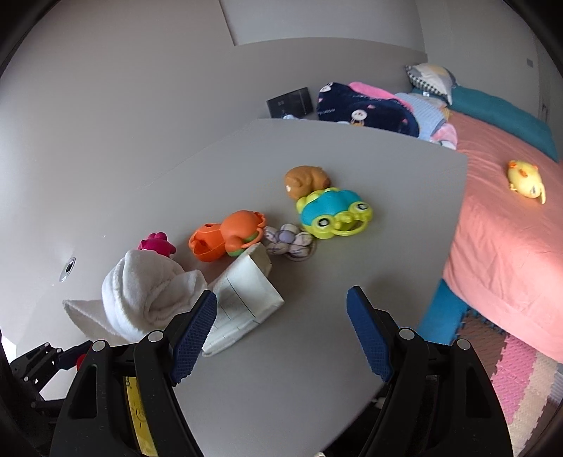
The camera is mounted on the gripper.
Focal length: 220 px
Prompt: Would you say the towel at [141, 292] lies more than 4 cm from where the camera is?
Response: yes

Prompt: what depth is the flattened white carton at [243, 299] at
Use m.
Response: 0.122 m

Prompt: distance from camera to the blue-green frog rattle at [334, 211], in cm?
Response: 16.1 cm

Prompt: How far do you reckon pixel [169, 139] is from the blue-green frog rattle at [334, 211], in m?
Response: 0.405 m

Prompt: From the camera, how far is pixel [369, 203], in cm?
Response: 19.5 cm

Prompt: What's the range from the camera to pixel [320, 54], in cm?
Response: 53.3 cm

